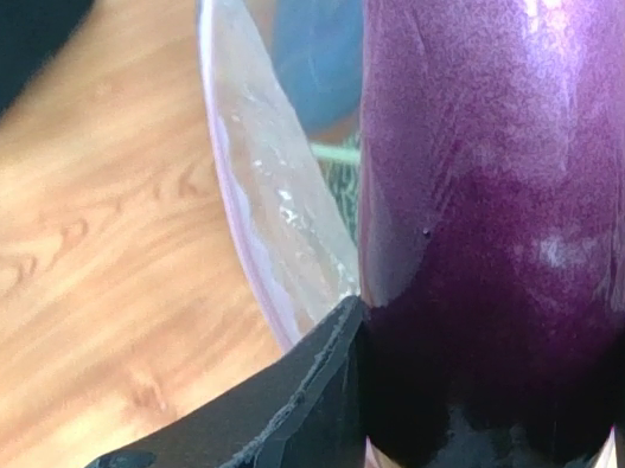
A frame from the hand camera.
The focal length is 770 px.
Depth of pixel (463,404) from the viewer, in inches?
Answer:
Looks like 4.7 in.
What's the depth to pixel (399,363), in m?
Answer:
0.123 m from the camera.
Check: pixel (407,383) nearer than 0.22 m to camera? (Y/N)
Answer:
Y.
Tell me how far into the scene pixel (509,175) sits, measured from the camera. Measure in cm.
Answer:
Pixel (509,175) sits about 10.3 cm away.
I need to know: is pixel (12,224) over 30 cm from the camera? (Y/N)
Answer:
Y.
